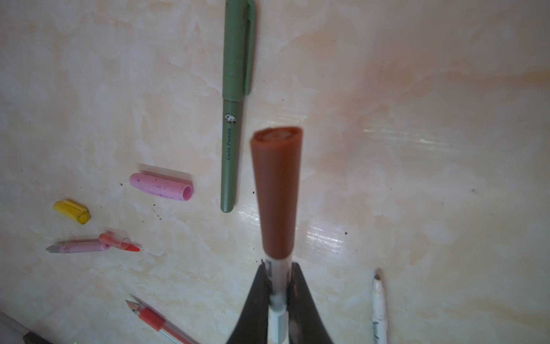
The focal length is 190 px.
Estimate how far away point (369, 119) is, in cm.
11.3
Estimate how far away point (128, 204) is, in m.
0.195
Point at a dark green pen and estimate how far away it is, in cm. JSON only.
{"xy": [239, 32], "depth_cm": 11.1}
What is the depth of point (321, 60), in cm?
11.2
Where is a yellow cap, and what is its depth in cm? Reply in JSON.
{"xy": [71, 209], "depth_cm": 21.3}
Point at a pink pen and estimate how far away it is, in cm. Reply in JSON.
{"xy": [77, 246], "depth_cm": 22.9}
